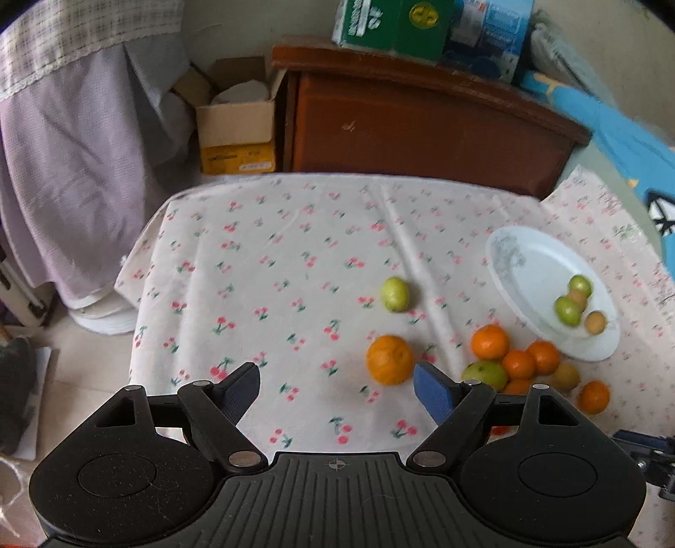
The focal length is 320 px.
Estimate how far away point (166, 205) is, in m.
0.333
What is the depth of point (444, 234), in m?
0.345
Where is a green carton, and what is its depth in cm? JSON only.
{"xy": [388, 25], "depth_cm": 24.6}
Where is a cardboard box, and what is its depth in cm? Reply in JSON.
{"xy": [236, 122], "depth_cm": 43.1}
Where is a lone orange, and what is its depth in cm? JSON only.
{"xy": [388, 358], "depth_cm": 20.3}
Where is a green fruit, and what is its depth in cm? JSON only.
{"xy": [395, 294], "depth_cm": 25.3}
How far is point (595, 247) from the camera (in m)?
0.369
